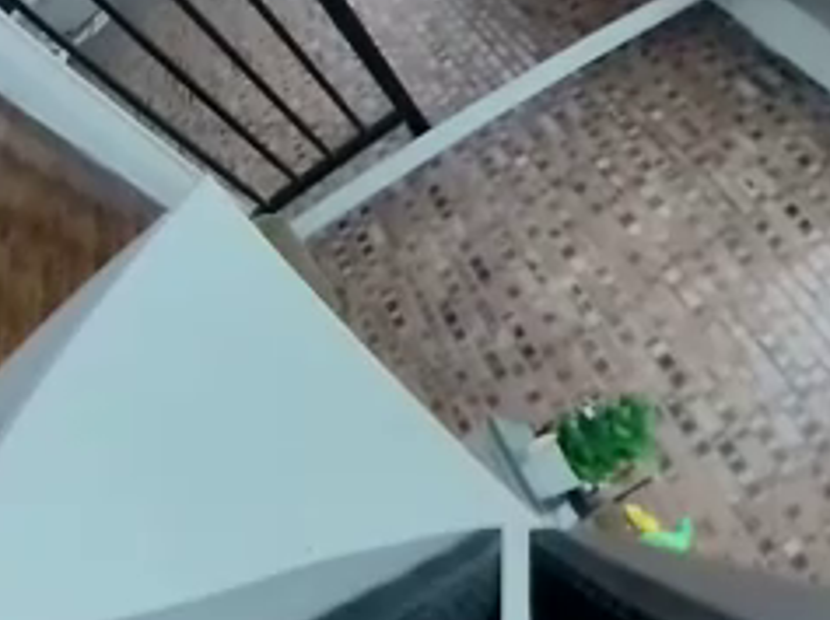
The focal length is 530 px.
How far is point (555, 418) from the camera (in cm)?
160.8
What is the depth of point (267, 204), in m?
2.039
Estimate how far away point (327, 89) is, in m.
1.810
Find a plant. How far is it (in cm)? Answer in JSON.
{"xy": [607, 432], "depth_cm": 95.2}
